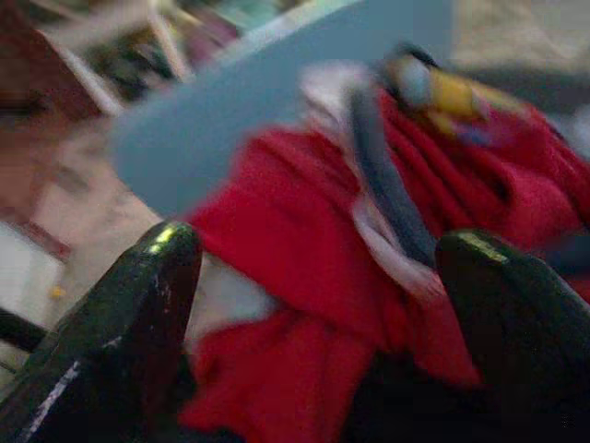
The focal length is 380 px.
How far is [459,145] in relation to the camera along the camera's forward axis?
0.18 m

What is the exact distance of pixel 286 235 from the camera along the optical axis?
7.76 inches

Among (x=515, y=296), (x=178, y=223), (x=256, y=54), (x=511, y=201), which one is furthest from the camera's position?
(x=256, y=54)

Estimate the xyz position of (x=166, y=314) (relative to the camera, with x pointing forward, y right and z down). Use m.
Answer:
(0.074, -0.026, 0.019)

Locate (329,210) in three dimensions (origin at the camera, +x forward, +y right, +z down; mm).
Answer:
(193, 18, -5)

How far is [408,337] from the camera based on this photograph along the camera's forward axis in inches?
6.61

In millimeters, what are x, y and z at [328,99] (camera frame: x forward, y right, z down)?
(200, 18, -65)

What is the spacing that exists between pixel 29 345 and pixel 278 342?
548 millimetres

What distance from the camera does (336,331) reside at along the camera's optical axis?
0.569 feet

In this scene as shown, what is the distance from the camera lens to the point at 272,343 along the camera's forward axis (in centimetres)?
18.4

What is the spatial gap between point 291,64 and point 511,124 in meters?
0.22

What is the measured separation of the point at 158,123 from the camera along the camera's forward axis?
0.32 metres

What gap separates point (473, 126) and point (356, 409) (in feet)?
0.48

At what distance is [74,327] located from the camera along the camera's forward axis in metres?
0.06

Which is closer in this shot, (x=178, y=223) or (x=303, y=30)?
(x=178, y=223)

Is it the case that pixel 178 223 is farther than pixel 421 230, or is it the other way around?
pixel 421 230

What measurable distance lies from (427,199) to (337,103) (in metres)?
0.07

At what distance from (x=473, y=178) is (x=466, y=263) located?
10.2 centimetres

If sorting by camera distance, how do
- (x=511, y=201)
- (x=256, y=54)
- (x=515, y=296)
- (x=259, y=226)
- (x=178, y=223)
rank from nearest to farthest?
(x=515, y=296) < (x=178, y=223) < (x=511, y=201) < (x=259, y=226) < (x=256, y=54)

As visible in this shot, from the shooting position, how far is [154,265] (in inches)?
2.84

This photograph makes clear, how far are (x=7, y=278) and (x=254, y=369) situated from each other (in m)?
1.09

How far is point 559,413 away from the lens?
0.197 ft

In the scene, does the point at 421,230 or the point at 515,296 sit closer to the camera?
the point at 515,296
